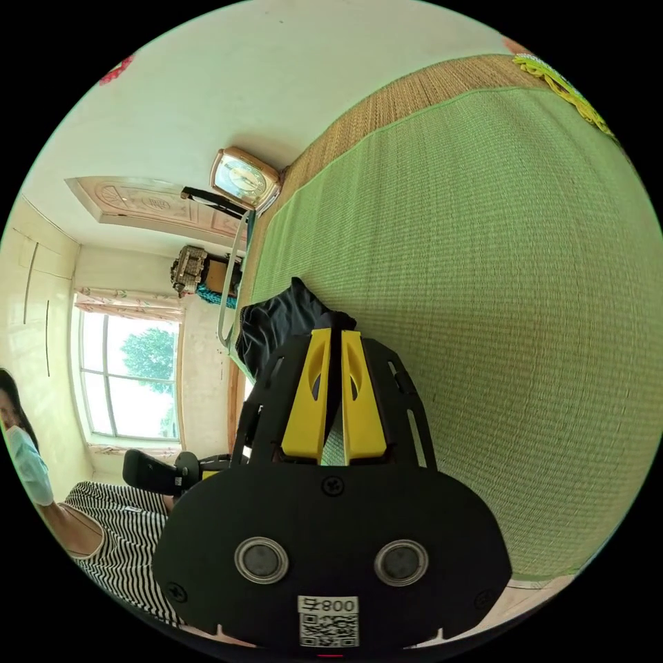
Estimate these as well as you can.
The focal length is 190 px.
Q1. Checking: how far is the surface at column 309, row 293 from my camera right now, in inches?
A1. Somewhere near 13.3 inches.

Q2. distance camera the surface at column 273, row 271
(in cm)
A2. The depth is 52.4 centimeters.

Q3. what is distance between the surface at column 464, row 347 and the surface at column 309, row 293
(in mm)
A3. approx 262 millimeters

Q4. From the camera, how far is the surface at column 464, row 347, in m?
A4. About 0.143 meters.

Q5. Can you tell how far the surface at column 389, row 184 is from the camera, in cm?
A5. Approximately 21.7 centimeters.

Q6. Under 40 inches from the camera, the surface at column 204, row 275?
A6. No

